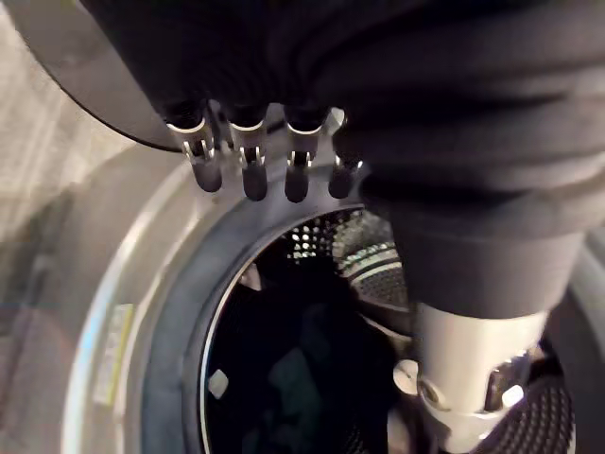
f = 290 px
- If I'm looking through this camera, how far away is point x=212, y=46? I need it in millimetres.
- 66 mm
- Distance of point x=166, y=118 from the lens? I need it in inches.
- 4.2 in
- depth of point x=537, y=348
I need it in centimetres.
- 18.8 cm
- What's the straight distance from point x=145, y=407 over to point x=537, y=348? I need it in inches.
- 11.2 in
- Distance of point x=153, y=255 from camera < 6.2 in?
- nope
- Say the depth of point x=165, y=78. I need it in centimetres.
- 7.9 cm
